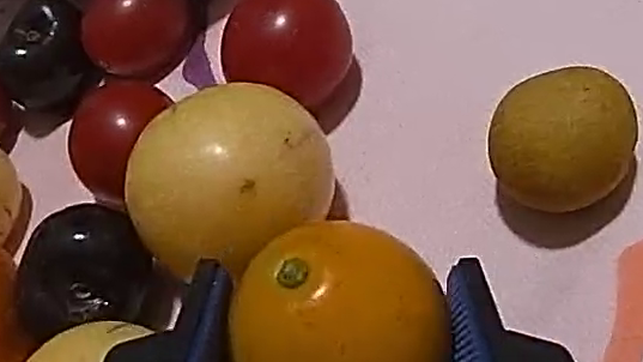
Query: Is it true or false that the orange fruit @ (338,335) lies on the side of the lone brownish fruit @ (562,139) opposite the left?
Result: false
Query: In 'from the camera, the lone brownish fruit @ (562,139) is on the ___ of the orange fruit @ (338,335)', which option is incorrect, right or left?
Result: left
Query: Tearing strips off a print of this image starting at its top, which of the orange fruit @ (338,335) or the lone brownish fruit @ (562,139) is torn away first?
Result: the lone brownish fruit
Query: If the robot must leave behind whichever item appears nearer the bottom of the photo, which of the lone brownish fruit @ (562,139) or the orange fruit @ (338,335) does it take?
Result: the lone brownish fruit
